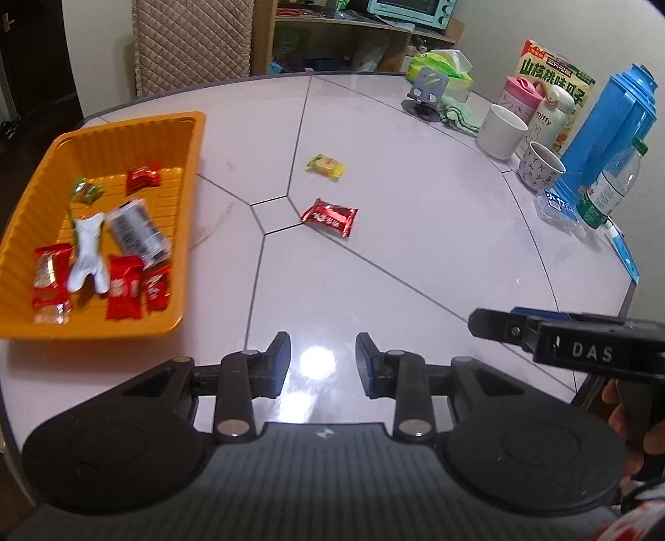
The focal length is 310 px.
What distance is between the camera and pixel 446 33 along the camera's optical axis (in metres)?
1.084

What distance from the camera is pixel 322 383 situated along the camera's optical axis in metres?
0.240

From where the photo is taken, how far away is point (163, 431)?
54mm

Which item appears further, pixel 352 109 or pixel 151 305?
pixel 352 109

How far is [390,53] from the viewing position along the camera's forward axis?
3.606ft

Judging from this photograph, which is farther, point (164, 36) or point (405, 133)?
point (164, 36)

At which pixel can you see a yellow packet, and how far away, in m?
[326, 166], 0.375 m

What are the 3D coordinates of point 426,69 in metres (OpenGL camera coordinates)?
(0.196, 0.374, -0.491)

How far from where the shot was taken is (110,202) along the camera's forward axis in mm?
301

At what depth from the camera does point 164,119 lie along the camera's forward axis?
0.302 metres

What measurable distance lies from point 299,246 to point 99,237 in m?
0.223

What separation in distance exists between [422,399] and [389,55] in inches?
55.90

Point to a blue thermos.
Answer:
[611,125]

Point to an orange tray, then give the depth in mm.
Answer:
(195, 125), 300 mm

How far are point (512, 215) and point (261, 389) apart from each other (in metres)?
0.464

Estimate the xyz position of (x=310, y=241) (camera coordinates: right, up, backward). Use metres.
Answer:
(-0.014, 0.022, -0.319)

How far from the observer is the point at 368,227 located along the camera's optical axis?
0.345 metres

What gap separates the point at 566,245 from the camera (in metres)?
0.408

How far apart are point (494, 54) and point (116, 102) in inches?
65.60

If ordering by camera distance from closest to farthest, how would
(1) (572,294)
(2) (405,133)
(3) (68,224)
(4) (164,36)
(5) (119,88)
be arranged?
(3) (68,224) < (1) (572,294) < (2) (405,133) < (4) (164,36) < (5) (119,88)

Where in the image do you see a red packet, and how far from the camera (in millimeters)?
[329,217], 326 millimeters
